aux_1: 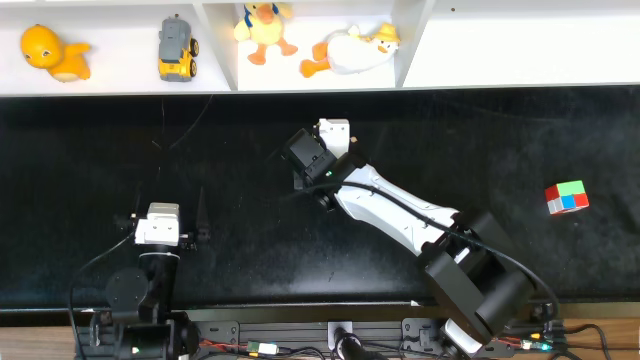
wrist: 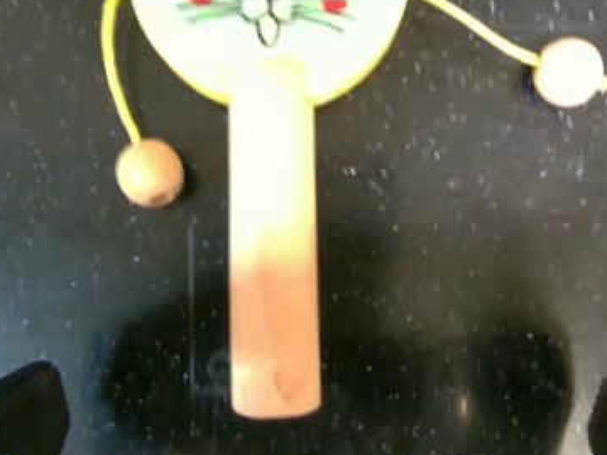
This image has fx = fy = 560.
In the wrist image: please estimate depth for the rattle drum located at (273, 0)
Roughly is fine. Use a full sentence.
The rattle drum located at (273, 0) is at a depth of 10 centimetres.
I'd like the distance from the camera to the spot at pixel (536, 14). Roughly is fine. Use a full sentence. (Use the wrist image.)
The range from the camera to the spot at pixel (536, 14) is 10 centimetres.
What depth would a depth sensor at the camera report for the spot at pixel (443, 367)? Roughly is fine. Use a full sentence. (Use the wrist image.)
The distance from the camera to the spot at pixel (443, 367) is 11 centimetres.
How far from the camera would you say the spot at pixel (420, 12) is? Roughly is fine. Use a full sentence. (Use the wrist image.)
The z-distance from the camera to the spot at pixel (420, 12) is 10 centimetres.
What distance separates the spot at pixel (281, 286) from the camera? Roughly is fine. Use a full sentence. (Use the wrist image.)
Relative to the camera, the spot at pixel (281, 286) sits at a depth of 9 centimetres.
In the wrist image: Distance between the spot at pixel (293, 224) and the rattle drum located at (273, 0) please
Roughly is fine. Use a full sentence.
The rattle drum located at (273, 0) lies at a distance from the spot at pixel (293, 224) of about 4 centimetres.
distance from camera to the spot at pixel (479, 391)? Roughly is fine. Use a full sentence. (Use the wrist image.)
In camera coordinates, the spot at pixel (479, 391) has a depth of 11 centimetres.
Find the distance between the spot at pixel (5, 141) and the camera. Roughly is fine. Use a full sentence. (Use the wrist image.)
The spot at pixel (5, 141) appears at a camera distance of 11 centimetres.
